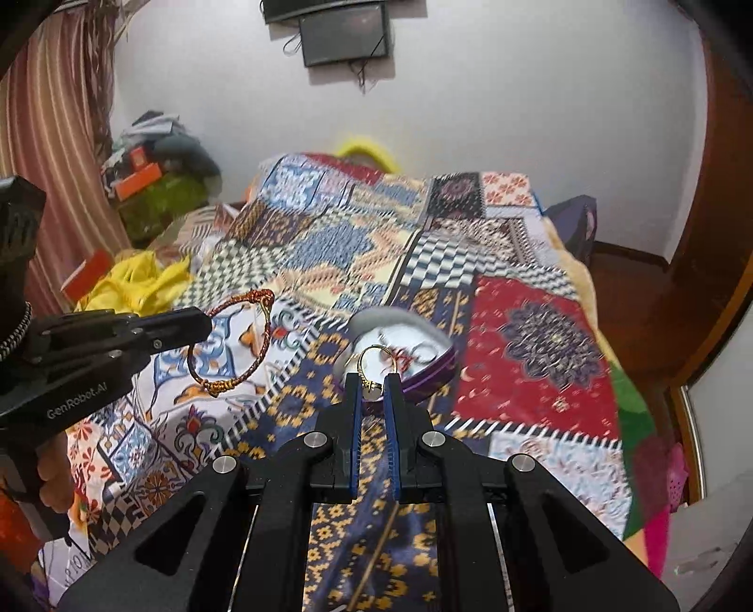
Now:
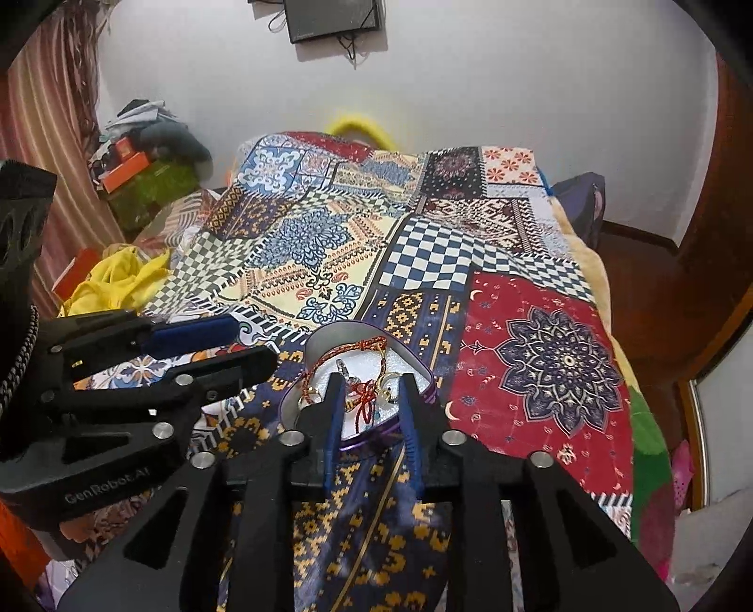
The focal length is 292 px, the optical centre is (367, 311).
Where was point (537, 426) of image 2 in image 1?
[534, 384]
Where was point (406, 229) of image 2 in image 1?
[420, 242]
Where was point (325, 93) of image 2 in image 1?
[335, 117]
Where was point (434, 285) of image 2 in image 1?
[446, 284]
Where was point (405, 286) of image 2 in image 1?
[422, 285]
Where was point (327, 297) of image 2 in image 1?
[358, 292]
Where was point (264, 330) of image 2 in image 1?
[304, 317]
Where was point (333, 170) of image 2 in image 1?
[350, 190]
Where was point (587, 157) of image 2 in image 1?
[580, 180]
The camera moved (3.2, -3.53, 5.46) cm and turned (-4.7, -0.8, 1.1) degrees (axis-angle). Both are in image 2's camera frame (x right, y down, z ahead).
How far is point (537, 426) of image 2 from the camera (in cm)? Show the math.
Match in image 1: (534, 384)
Lens distortion: too large to triangulate
Depth ≈ 15.7 cm
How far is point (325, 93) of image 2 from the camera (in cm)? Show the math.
Match in image 1: (335, 117)
Lens distortion: too large to triangulate
Depth ≈ 106.4 cm
